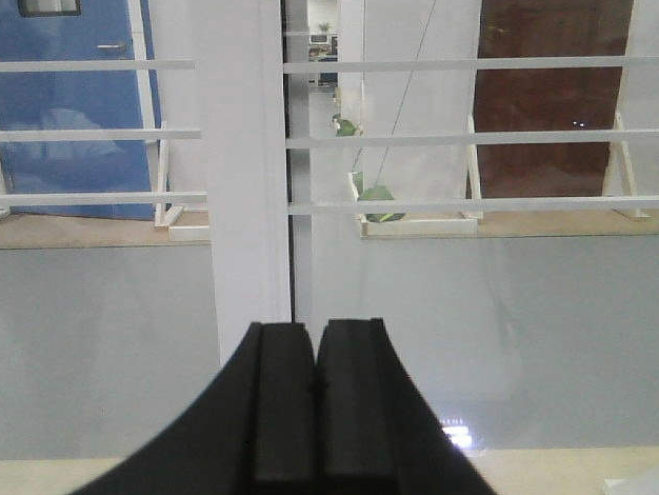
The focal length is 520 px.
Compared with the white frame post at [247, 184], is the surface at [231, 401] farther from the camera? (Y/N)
N
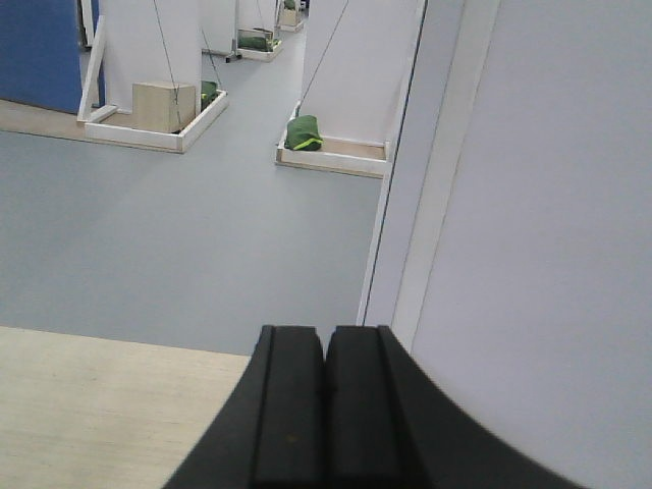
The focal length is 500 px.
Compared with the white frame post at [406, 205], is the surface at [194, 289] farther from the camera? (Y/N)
Y
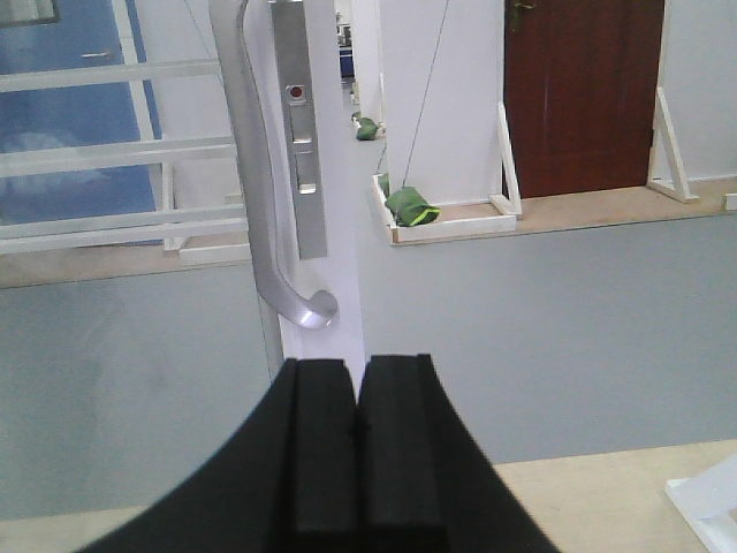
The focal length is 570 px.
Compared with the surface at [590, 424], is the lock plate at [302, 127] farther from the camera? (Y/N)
N
